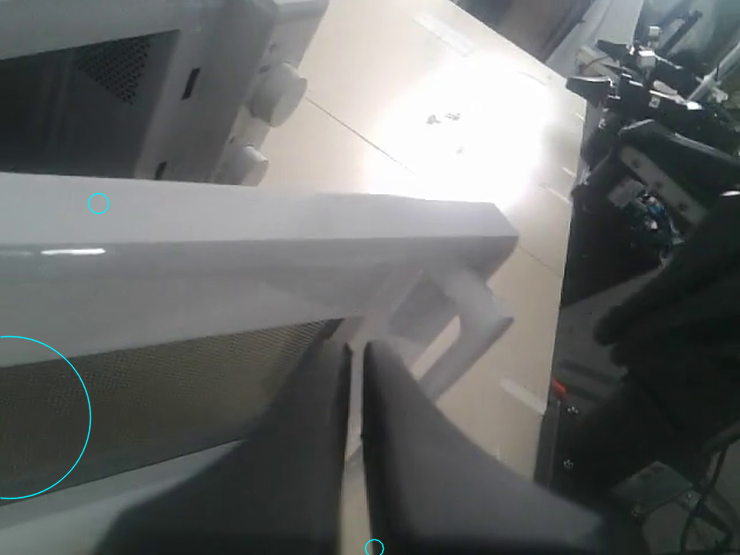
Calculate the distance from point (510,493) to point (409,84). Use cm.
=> Estimated: 110.6 cm.
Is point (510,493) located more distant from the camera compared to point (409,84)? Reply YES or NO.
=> NO
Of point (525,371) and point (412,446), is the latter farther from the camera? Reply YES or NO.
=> NO
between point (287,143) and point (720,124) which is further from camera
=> Point (720,124) is the farther one.
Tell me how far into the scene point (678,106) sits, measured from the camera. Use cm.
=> Point (678,106) sits about 110.5 cm away.
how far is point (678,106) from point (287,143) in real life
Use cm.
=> About 80.3 cm apart.
